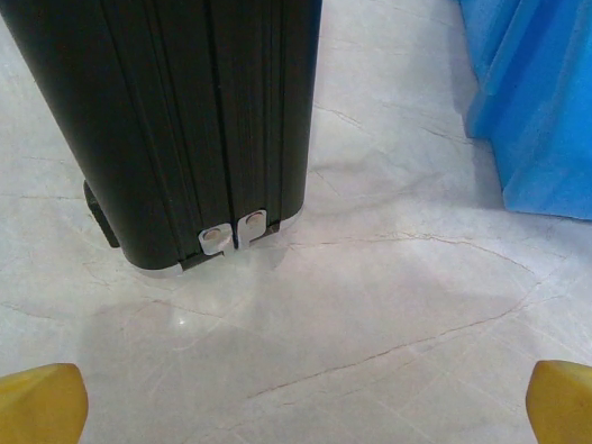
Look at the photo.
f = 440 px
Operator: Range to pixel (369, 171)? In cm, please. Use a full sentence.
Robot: Pixel (369, 171) appears at a camera distance of 19.9 cm.
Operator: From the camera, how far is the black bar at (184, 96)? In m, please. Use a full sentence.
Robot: The distance between the lens and the black bar at (184, 96) is 0.096 m.
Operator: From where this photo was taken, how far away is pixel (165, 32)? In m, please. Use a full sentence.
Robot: Seen from the camera, pixel (165, 32) lies at a depth of 0.083 m.
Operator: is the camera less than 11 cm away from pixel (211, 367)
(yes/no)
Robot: no
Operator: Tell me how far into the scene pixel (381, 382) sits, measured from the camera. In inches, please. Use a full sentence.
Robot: The camera sees pixel (381, 382) at a depth of 5.7 in.
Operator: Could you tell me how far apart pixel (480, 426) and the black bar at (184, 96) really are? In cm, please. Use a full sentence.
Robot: The real-world distance between pixel (480, 426) and the black bar at (184, 96) is approximately 13.1 cm.
